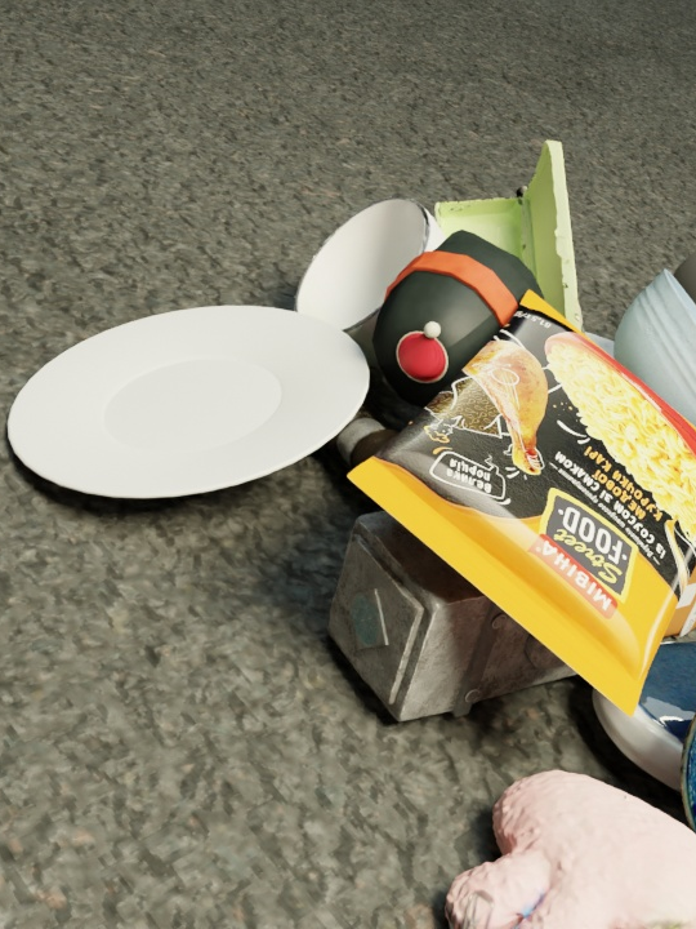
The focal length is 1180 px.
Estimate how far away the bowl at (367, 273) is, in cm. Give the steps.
Opposite edges: (408, 200), (331, 325)
True size: about 9.9 cm
Size in pixels = sqrt((408 - 331)^2 + (325 - 200)^2) = 147 px
Distance from the camera = focal length * true size / size in pixels = 1180 * 9.9 / 147 = 79.5 cm
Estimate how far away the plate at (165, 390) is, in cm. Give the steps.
Opposite edges: (8, 438), (368, 367)
True size: about 21.4 cm
Size in pixels = sqrt((368 - 8)^2 + (438 - 367)^2) = 367 px
Distance from the camera = focal length * true size / size in pixels = 1180 * 21.4 / 367 = 68.8 cm
